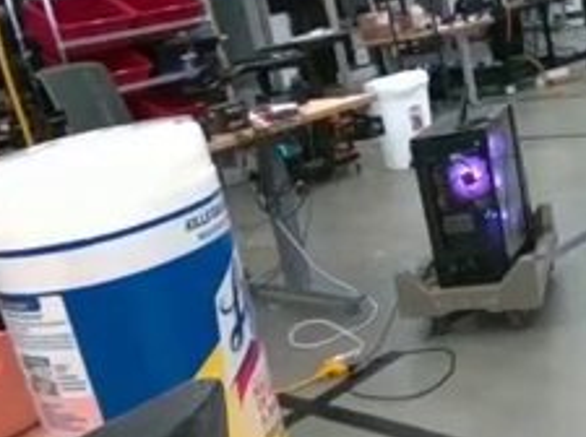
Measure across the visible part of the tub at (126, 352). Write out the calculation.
Actual size ≈ 9.5 cm
Opposite edges: (35, 402), (255, 329)
Size in pixels = √((255 − 35)² + (402 − 329)²) = 232 px
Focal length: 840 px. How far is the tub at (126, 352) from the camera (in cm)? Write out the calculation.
Depth = focal length × actual size ÷ size in pixels = 840 × 9.5 ÷ 232 = 34.4 cm
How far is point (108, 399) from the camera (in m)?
0.34
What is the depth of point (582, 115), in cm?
449.9
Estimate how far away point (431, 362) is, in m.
2.47
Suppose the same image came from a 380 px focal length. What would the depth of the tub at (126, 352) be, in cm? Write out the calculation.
Depth = focal length × actual size ÷ size in pixels = 380 × 9.5 ÷ 232 = 15.6 cm
